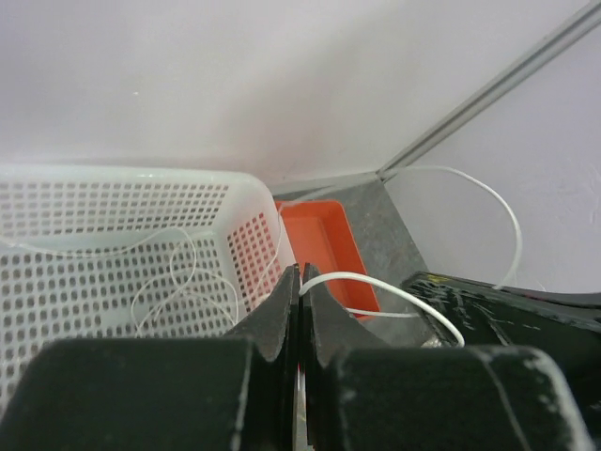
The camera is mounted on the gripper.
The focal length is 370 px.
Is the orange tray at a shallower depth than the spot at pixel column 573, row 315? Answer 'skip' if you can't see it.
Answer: No
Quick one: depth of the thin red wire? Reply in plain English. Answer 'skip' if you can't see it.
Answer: skip
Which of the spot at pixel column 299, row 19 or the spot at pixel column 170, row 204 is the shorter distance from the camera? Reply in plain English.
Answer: Depth-wise, of the spot at pixel column 299, row 19 and the spot at pixel column 170, row 204, the nearer is the spot at pixel column 299, row 19.
